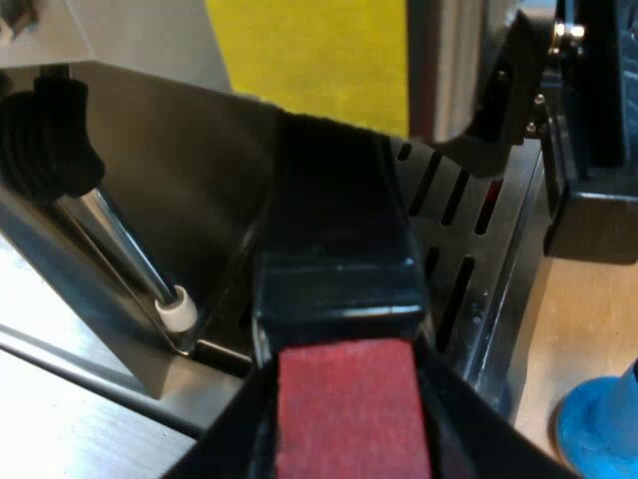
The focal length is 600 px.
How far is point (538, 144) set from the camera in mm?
298

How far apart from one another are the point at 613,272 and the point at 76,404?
0.879ft

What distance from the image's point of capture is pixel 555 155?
4.81 inches

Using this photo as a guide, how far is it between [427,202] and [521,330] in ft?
0.244

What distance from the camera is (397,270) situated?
0.088 m

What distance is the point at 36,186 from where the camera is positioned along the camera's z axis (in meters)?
0.140

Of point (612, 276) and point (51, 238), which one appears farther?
point (612, 276)

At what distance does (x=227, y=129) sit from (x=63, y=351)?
120 mm

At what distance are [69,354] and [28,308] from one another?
36 millimetres

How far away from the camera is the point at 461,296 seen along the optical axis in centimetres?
25.6

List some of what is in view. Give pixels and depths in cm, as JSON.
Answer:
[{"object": "handle", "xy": [344, 299], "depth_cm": 8.5}, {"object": "drip tray", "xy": [470, 248], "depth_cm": 26.9}, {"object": "rounded blue tamper", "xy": [599, 429], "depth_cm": 25.2}, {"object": "coffee machine", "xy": [189, 181], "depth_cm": 22.7}, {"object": "thin polished steam wand", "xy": [119, 248], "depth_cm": 19.1}, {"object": "pale wooden counter", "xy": [583, 310], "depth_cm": 30.9}]

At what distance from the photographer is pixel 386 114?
0.061 m

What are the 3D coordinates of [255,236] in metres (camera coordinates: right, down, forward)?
(-0.033, -0.009, 0.283)

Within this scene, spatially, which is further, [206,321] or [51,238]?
[206,321]

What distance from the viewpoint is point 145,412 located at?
24.6cm

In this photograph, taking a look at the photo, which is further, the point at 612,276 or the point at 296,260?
the point at 612,276

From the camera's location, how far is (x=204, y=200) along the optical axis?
240 millimetres

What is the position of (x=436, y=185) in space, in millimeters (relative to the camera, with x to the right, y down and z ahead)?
(53, -34, 292)
